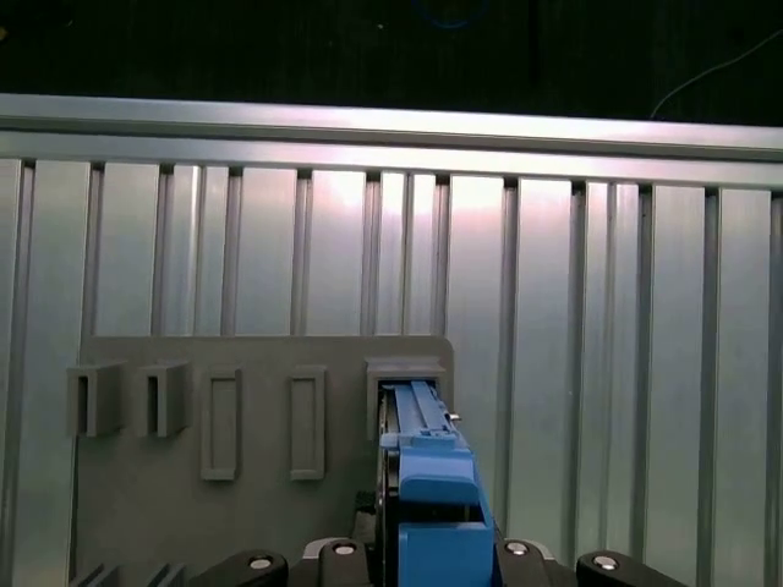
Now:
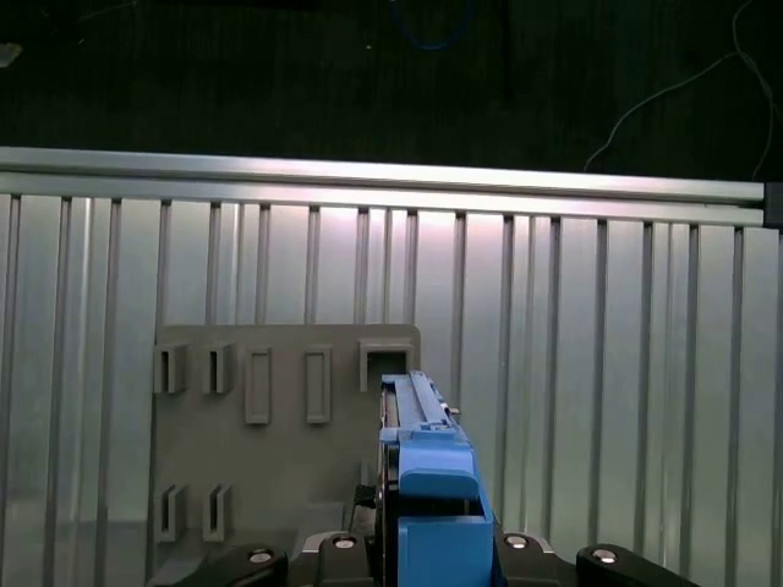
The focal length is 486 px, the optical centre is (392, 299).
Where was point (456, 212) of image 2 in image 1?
[505, 177]
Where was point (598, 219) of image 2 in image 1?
[706, 188]
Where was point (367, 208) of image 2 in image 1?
[379, 172]
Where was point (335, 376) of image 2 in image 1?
[333, 411]
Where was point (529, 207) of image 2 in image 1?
[607, 170]
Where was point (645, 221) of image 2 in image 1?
[773, 191]
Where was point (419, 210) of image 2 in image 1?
[451, 175]
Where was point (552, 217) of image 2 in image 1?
[640, 184]
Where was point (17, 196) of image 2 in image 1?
out of view
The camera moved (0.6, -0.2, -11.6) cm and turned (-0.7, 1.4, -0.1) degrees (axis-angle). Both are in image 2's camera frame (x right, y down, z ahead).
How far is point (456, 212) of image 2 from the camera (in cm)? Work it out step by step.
In image 1: (505, 177)
Lens distortion: small
Without the rotation = (505, 177) rotated by (0.7, -1.4, 0.1) degrees = (493, 172)
Parallax in y = 172 - 212 = -40 px
Pixels from centre = 172 - 299 = -127 px
Depth = (focal length * move down - pixels from centre * move ahead) / parallax = (486 * (-0.2) - (-127) * (-11.6)) / (-40) = (-97.2 - 1473.2) / (-40) = -1570.4 / (-40) = 39.3 cm
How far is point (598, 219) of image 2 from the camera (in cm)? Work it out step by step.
In image 1: (706, 188)
Lens distortion: small
Without the rotation = (706, 188) rotated by (0.7, -1.4, 0.1) degrees = (690, 184)
Parallax in x = 690 - 598 = 92 px
Pixels from centre = 690 - 392 = 298 px
Depth = (focal length * move right - pixels from centre * move ahead) / parallax = (486 * 0.6 - 298 * (-11.6)) / 92 = (291.6 - (-3456.8)) / 92 = 3748.4 / 92 = 40.7 cm
